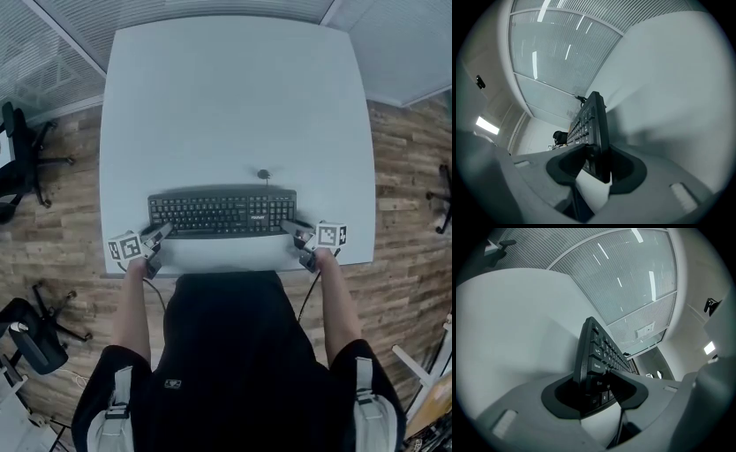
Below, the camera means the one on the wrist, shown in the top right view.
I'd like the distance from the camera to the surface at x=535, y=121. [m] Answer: 2.264 m
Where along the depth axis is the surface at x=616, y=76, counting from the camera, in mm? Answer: 264 mm
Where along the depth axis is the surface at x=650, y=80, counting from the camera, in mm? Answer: 106 mm
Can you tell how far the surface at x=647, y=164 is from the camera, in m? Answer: 0.067 m
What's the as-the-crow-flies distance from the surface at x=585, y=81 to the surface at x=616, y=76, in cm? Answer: 74.1 cm
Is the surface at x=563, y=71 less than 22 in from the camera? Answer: no
